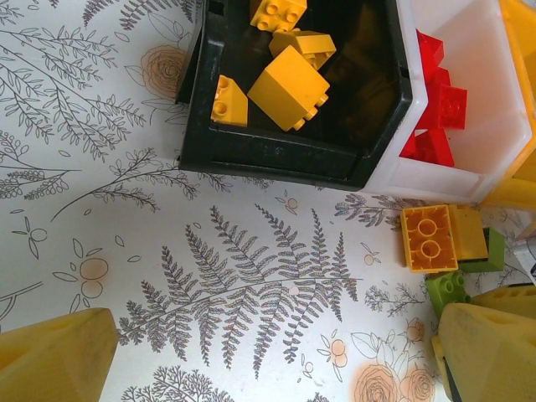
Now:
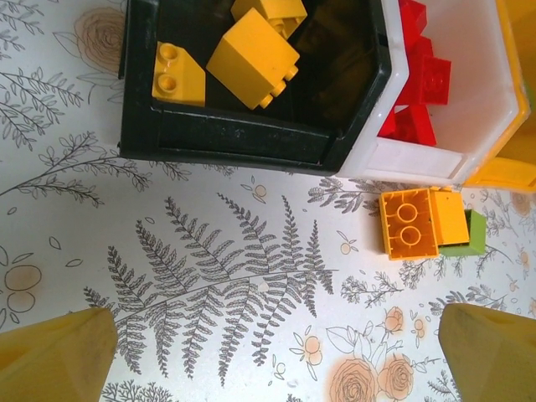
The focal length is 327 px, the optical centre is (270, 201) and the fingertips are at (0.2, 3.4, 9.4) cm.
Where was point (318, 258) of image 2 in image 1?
[343, 267]
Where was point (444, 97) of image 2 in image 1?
[461, 122]
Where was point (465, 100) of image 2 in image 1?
[481, 125]
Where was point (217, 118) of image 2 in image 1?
[261, 137]
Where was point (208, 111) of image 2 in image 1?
[253, 131]
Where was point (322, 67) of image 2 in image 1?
[350, 95]
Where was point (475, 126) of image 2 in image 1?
[491, 149]
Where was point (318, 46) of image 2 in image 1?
[345, 77]
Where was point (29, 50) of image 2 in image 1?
[106, 80]
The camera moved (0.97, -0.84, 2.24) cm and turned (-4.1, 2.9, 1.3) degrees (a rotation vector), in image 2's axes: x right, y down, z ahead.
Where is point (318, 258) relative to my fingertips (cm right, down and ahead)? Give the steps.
Match in image 1: (343, 267)
Lens distortion: small
Without the rotation = (343, 267) rotated by (4.1, -2.9, -1.3) degrees = (326, 241)
Disparity in y = 241 - 258 = -17 px
Pixels from centre = 241 - 201 = 40 px
Depth = (focal length * move down - pixels from centre * move ahead) / disparity = (327 * (-0.84) - 40 * 2.24) / (-17) = (-274.68 - 89.6) / (-17) = -364.28 / (-17) = 21.4 cm
Right of the camera = (x - centre x) * depth / focal length = (318 - 270) * 21.4 / 327 = 3.1 cm
Down from the camera = (y - centre y) * depth / focal length = (258 - 201) * 21.4 / 327 = 3.7 cm
Offset = (right, down, depth) - fingertips = (3.1, 3.7, 21.4) - (0.2, 3.4, 9.4) = (2.9, 0.3, 12.0) cm
Would closing now pinch that exact spot? no
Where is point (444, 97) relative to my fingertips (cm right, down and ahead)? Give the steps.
Match in image 1: (461, 122)
Lens distortion: small
Without the rotation = (461, 122) rotated by (4.1, -2.9, -1.3) degrees = (441, 95)
Disparity in x = 441 - 444 = -3 px, too small to triangulate
Depth by eye: about 24.2 cm
Right of the camera: about 13.0 cm
Down from the camera: about -7.8 cm
Offset = (right, down, depth) - fingertips = (13.0, -7.8, 24.2) - (0.2, 3.4, 9.4) = (12.8, -11.2, 14.8) cm
Would closing now pinch that exact spot? no
